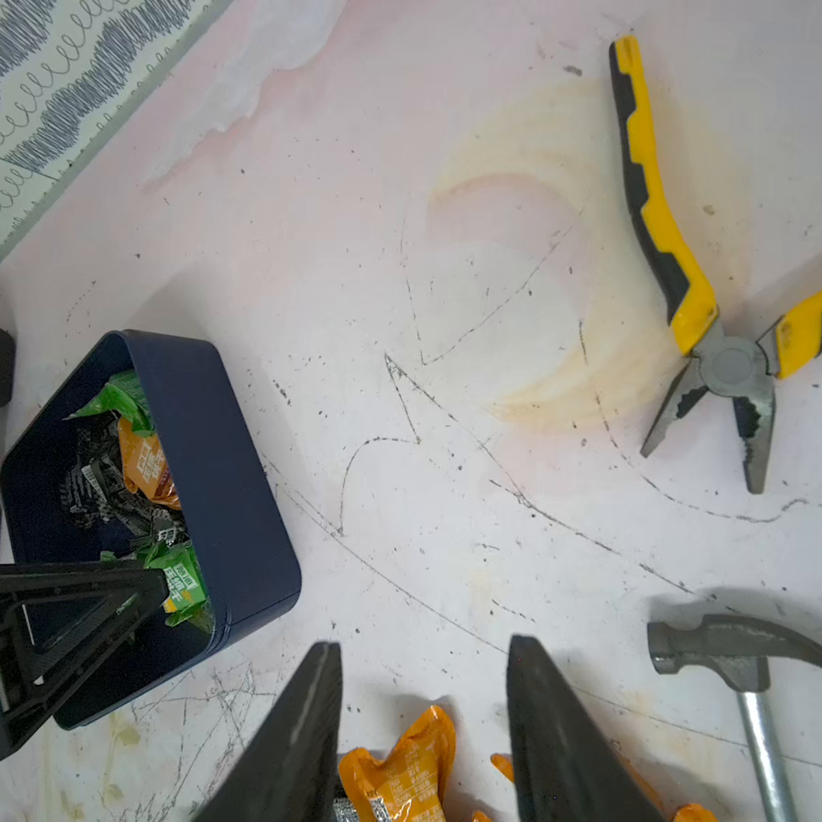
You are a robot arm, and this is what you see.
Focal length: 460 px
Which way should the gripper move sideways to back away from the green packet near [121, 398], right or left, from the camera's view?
Right.

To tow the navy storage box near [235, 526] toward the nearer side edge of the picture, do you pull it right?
No.

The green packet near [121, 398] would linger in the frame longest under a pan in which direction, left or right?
Left.

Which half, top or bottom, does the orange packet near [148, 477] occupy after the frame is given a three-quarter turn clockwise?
Bottom.

